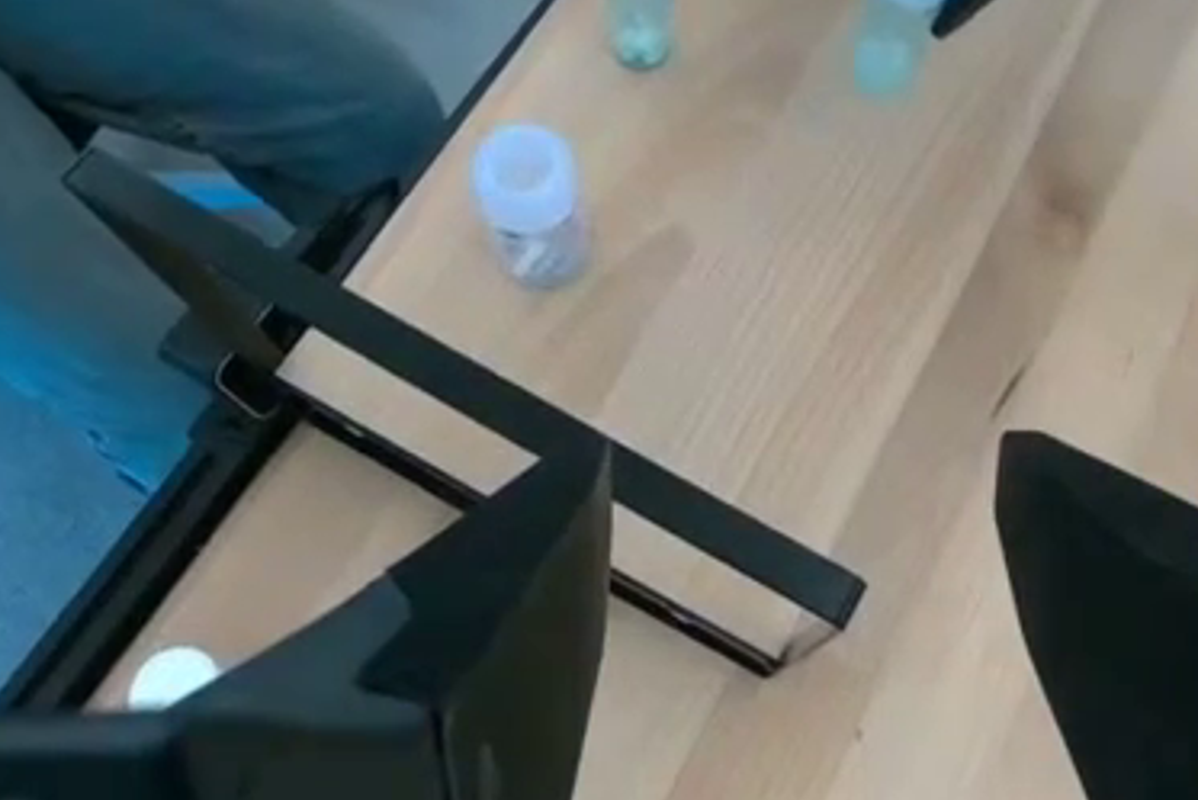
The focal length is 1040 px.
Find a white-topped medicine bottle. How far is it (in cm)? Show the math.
Position in the image: (528, 200)
Edge pixels: (481, 214), (580, 198)
Size in pixels = sqrt((580 - 481)^2 + (214 - 198)^2) = 100 px
Real size: about 3.1 cm
Distance from the camera = focal length * real size / size in pixels = 1040 * 3.1 / 100 = 32.2 cm
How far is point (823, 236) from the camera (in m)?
0.387
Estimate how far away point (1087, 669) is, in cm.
9.0
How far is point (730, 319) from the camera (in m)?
0.372
